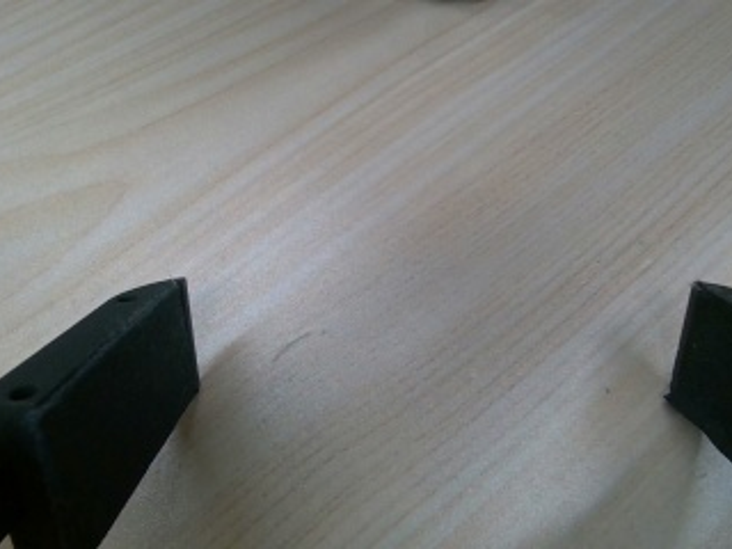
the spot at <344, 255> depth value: 11.1 centimeters
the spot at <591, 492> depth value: 8.7 centimeters
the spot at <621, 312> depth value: 10.2 centimeters
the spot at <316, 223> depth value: 11.5 centimeters
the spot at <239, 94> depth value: 13.4 centimeters
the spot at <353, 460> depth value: 9.3 centimeters
